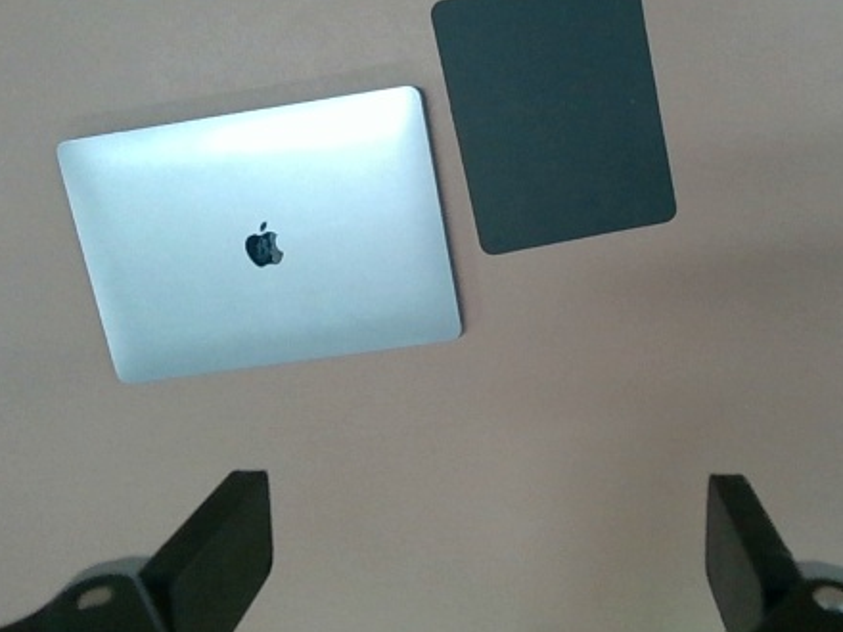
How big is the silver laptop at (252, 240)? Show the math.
Actual size ≈ 30.5 cm
Edges: (87, 267), (439, 211)
Apparent size = √((439 − 87)² + (267 − 211)²) = 356 px
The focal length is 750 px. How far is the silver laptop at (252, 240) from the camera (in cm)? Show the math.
Distance = focal length × actual size / apparent size = 750 × 30.5 / 356 = 64.3 cm
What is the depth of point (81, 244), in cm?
62.4
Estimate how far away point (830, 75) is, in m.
0.591
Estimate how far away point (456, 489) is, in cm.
66.0
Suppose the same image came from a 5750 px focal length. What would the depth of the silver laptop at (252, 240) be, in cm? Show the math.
Distance = focal length × actual size / apparent size = 5750 × 30.5 / 356 = 492.6 cm
